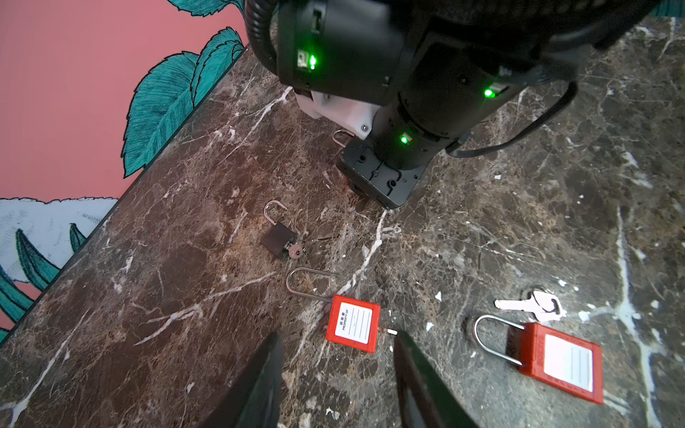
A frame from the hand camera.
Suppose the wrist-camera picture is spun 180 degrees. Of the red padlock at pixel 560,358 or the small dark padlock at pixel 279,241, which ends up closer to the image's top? the red padlock
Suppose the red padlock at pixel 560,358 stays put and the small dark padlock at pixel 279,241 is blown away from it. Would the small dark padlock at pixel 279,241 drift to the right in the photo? no
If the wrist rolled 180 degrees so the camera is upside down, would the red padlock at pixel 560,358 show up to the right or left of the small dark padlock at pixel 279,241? left
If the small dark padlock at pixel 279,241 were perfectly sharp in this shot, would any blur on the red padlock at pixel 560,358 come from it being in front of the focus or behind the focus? in front of the focus
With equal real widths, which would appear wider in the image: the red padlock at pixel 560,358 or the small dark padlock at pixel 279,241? the red padlock
